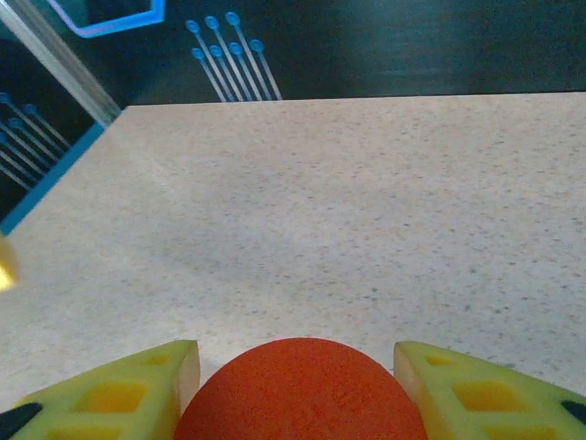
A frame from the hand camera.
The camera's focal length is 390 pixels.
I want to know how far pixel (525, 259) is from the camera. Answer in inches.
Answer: 11.5 inches.
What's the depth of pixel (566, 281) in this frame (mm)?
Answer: 273 millimetres.
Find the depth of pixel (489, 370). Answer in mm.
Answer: 74 millimetres.
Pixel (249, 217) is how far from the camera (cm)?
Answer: 43.5 centimetres.
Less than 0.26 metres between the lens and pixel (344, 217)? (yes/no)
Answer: No.
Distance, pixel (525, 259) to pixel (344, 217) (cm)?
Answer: 15.9 centimetres.
